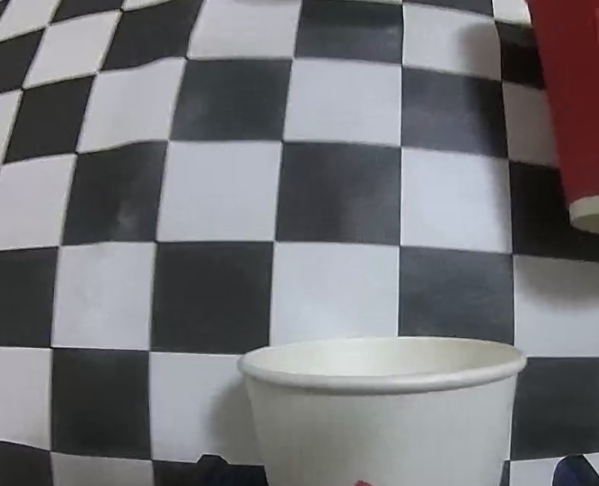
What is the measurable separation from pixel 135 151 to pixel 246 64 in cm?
5.7

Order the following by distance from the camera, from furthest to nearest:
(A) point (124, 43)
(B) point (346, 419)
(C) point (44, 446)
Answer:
(A) point (124, 43)
(C) point (44, 446)
(B) point (346, 419)

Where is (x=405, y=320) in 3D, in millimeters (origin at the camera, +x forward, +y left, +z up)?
(157, -38, -27)

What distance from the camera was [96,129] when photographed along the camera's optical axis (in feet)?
0.590

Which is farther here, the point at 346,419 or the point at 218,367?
the point at 218,367

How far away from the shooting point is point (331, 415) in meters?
0.089

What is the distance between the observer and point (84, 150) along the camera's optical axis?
17.8 cm

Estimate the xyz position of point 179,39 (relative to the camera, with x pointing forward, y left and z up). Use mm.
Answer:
(188, 57, 93)

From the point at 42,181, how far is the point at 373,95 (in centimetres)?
14.3

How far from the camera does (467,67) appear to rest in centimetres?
18.1

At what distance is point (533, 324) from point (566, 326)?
16 mm

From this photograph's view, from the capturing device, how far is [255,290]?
0.161 m

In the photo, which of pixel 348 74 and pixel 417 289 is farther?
pixel 348 74

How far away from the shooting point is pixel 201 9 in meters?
0.192

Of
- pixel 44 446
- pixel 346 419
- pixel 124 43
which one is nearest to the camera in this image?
pixel 346 419

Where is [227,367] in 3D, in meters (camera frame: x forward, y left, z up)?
(0.155, 0.026, -0.042)

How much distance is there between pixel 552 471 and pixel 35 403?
0.691 ft

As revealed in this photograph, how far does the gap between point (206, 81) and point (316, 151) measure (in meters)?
0.058

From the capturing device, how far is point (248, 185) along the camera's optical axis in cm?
17.1

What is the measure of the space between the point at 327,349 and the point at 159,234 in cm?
7.6

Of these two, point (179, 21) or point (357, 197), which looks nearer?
point (357, 197)

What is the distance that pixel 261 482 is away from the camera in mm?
145

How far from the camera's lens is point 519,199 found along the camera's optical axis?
16.7cm
